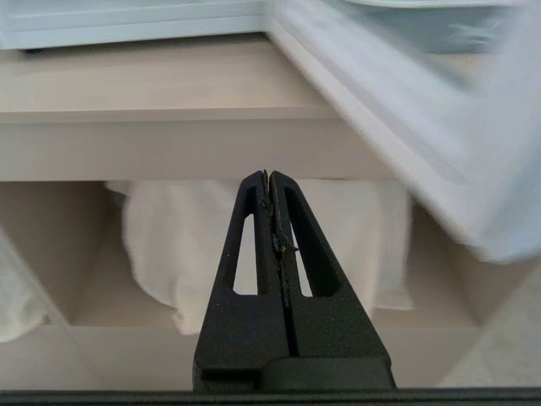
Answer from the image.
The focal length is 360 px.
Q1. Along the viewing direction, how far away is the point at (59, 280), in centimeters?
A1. Approximately 65.8 cm.

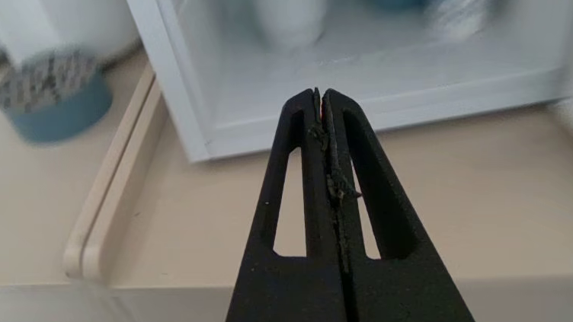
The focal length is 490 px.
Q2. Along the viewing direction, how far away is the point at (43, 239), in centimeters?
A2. Approximately 45.3 cm.

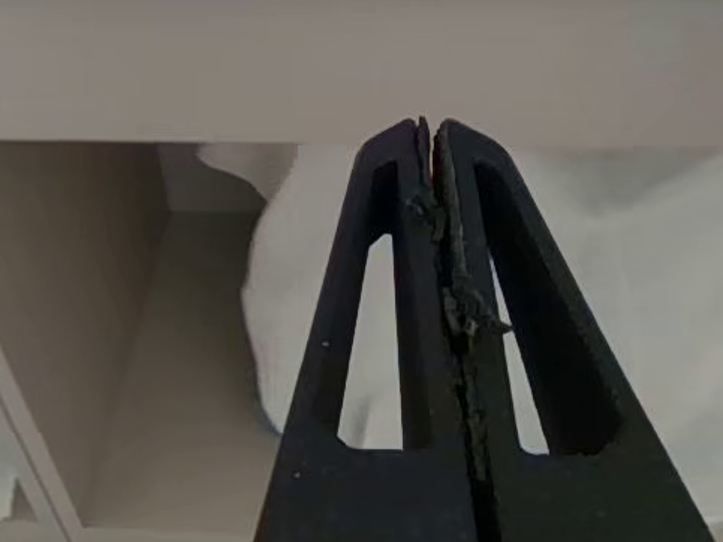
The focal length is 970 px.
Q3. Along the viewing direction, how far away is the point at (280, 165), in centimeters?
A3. Approximately 63.8 cm.

